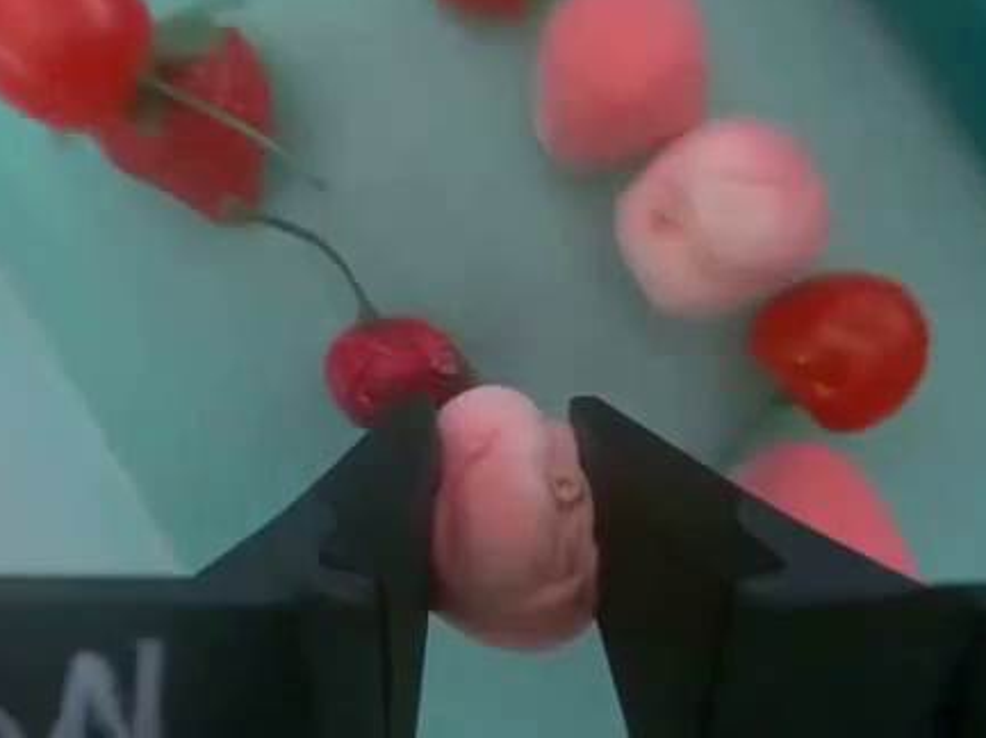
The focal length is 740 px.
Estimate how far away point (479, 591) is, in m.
0.085
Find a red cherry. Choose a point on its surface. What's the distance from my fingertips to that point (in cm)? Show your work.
Where the fingertips would meet: at (498, 450), depth ≈ 10.9 cm
Red cherry: at (841, 331), depth ≈ 11.8 cm
Forward = object depth − fingertip depth = 11.8 − 10.9 = 0.9 cm
Right of the fingertips ≈ 5.6 cm
Down from the fingertips ≈ -1.7 cm
Straight-line distance = √(forward² + right² + down²) = √(0.9² + 5.6² + (-1.7)²) = 5.9 cm
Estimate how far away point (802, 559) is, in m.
0.063
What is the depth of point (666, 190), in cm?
12.0
